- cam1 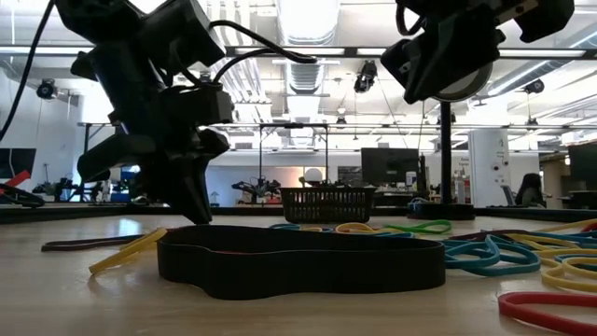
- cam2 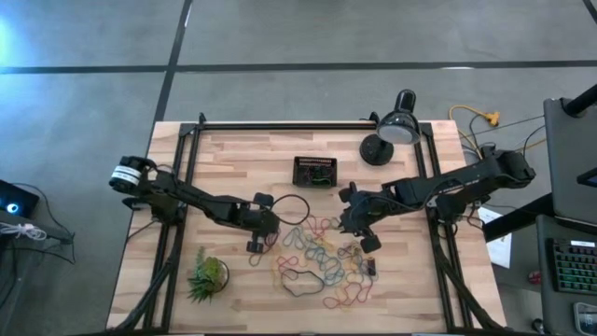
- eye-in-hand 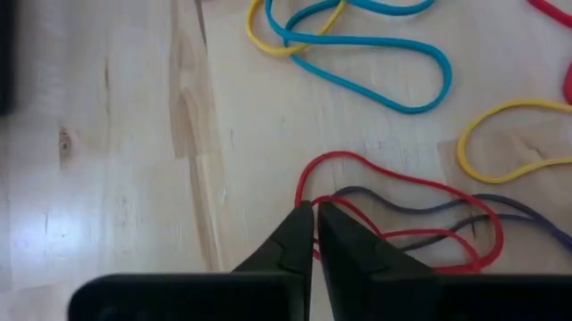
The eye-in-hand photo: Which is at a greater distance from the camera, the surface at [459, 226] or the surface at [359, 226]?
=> surface at [459, 226]
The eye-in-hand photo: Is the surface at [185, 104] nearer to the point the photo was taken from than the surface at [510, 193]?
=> no
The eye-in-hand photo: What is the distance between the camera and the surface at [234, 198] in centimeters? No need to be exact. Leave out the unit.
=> 12
